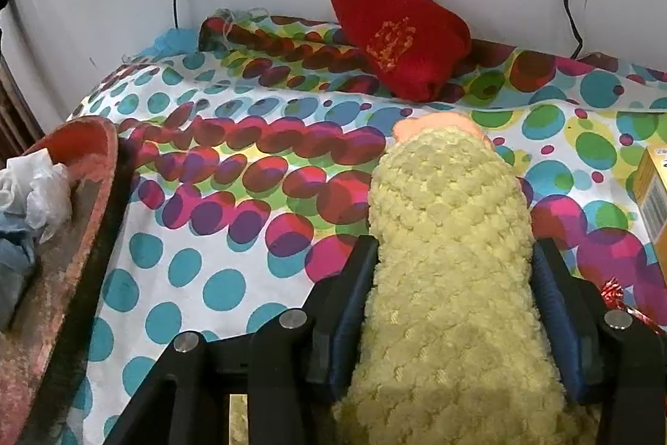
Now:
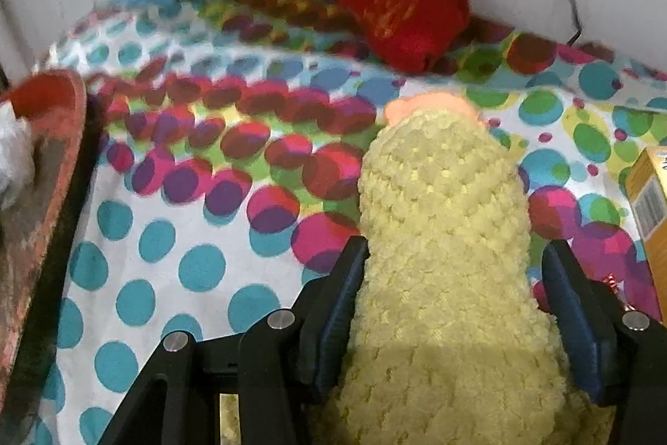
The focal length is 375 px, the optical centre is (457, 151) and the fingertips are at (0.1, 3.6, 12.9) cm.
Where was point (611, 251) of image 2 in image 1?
[620, 255]
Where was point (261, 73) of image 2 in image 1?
[280, 113]
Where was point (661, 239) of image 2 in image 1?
out of view
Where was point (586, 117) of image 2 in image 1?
[590, 126]
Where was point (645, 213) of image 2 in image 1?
[653, 215]
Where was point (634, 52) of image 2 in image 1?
[638, 58]
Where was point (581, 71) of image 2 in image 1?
[582, 81]
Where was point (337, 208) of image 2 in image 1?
[348, 231]
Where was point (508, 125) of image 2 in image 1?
[512, 142]
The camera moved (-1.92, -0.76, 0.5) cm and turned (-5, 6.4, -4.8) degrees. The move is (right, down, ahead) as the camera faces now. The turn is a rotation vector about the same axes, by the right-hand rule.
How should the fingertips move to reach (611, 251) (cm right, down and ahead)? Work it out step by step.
Match in image 1: (620, 255)
Lens distortion: significant, but it mostly cancels in the depth
Corrected for the turn = (620, 255) rotated by (5, -6.4, 4.8) degrees = (562, 228)
Shift in x = 562 − 611 = -49 px
Pixels from centre = 562 − 457 = 105 px
Depth = (focal length × move right − pixels from centre × move ahead) / shift = (375 × (-1.92) − 105 × 0.5) / (-49) = (-720 − 52.5) / (-49) = -772.5 / (-49) = 15.8 cm
Right of the camera ≈ 7.1 cm
Down from the camera ≈ 4.6 cm
From the fingertips = (right, down, depth) − fingertips = (7.1, 4.6, 15.8) − (0.1, 3.6, 12.9) = (7.0, 1.0, 2.9) cm
Between the fingers? no
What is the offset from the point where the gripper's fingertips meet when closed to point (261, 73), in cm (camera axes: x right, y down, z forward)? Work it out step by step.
Match in image 1: (280, 113)
Lens distortion: too large to triangulate
Depth by eye ≈ 21.8 cm
Right of the camera ≈ -12.8 cm
Down from the camera ≈ -5.1 cm
From the fingertips = (right, down, depth) − fingertips = (-12.8, -5.1, 21.8) − (0.1, 3.6, 12.9) = (-12.9, -8.7, 8.9) cm
Between the fingers? no
